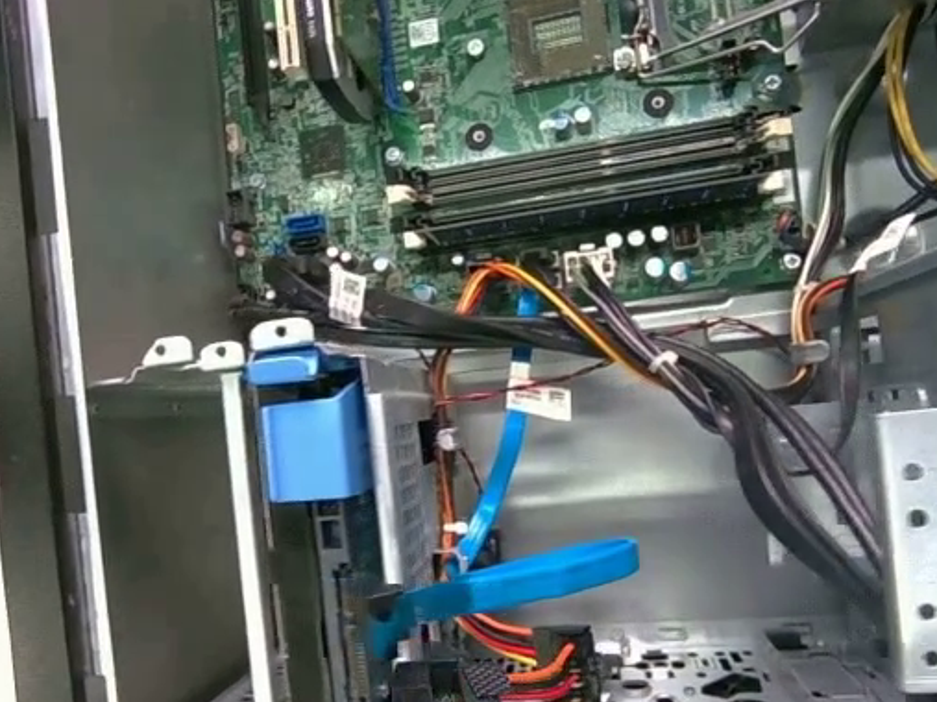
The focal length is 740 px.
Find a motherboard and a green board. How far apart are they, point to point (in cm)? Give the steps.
Motherboard: at (437, 119), depth ≈ 32.6 cm
Green board: at (305, 161), depth ≈ 34.1 cm
Gap in the image plane ≈ 6.2 cm
Depth gap = 34.1 - 32.6 = 1.5 cm
Straight-line distance = √(gap in the image plane² + depth gap²) = √(6.2² + 1.5²) = 6.4 cm
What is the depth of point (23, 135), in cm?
19.7
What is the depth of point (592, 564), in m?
0.171
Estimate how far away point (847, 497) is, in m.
0.204
